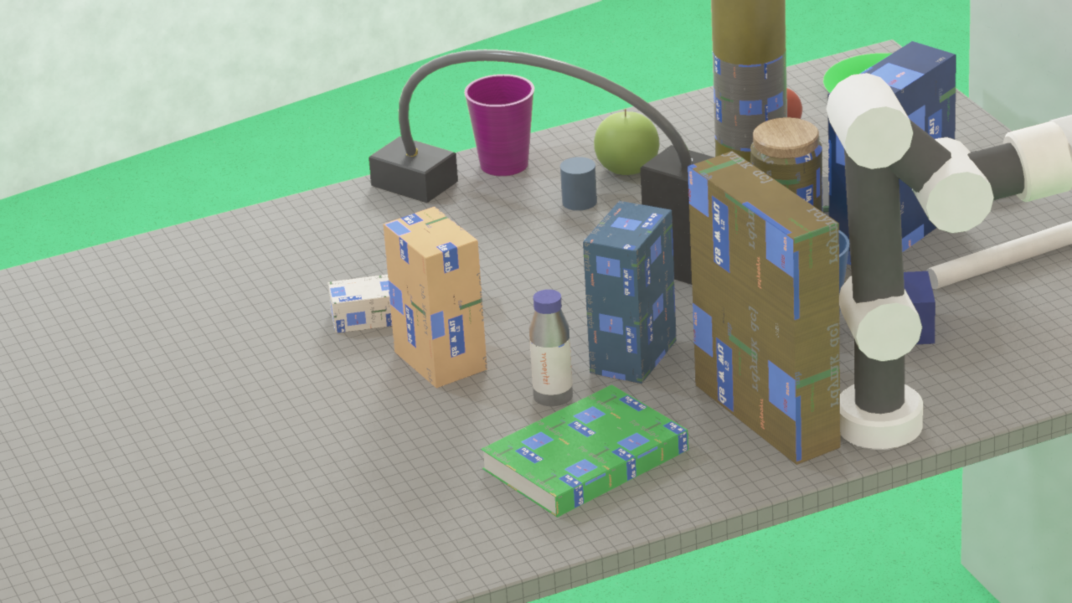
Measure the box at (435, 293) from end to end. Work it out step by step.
Physical size ≈ 19.3 cm
Opposite edges: (428, 208), (444, 384)
Apparent size = √((444 − 428)² + (384 − 208)²) = 177 px
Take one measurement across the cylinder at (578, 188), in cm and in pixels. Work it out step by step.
Physical size ≈ 6.3 cm
Opposite edges: (577, 157), (579, 210)
Apparent size = √((579 − 577)² + (210 − 157)²) = 53 px
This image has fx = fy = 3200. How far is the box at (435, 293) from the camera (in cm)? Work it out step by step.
Distance from the camera = focal length × physical size / apparent size = 3200 × 19.3 / 177 = 348.9 cm
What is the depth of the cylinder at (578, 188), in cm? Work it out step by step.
Distance from the camera = focal length × physical size / apparent size = 3200 × 6.3 / 53 = 380.4 cm
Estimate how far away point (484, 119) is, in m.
3.86
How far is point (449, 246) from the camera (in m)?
3.43
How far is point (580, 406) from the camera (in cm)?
340.3
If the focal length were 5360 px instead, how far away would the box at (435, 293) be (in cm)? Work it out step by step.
Distance from the camera = focal length × physical size / apparent size = 5360 × 19.3 / 177 = 584.5 cm
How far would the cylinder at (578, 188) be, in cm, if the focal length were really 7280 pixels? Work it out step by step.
Distance from the camera = focal length × physical size / apparent size = 7280 × 6.3 / 53 = 865.4 cm
